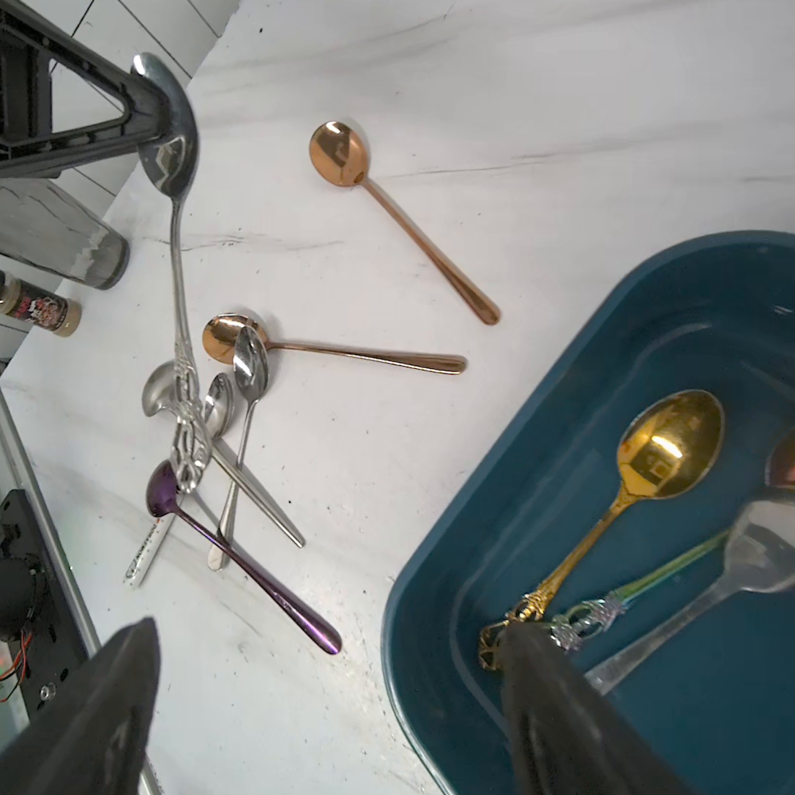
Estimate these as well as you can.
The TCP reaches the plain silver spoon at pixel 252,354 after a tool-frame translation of 59mm left, 68mm down and 276mm forward.
